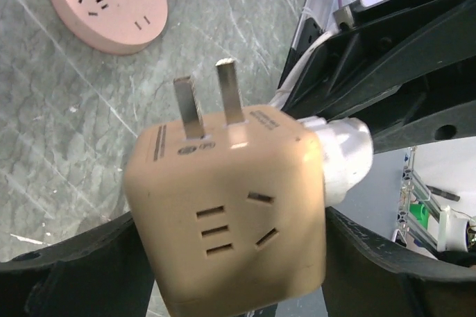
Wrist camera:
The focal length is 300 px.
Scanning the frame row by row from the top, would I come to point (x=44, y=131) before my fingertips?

yes

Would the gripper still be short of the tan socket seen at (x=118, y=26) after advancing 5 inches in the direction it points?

yes

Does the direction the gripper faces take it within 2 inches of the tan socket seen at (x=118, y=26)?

no

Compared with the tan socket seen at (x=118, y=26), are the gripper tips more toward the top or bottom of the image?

bottom

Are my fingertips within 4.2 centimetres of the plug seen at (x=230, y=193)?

no

